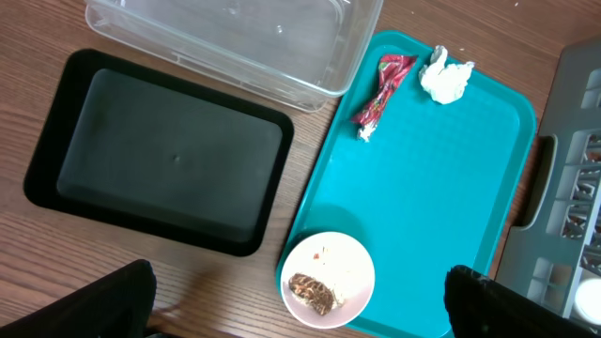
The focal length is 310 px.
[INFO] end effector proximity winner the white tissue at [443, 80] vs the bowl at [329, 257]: The bowl
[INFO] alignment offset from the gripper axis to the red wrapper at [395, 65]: 13.1 cm right; 1.7 cm up
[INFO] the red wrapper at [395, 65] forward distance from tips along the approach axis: 37.1 cm
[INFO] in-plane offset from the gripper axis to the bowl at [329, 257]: 3.8 cm right; 21.4 cm down
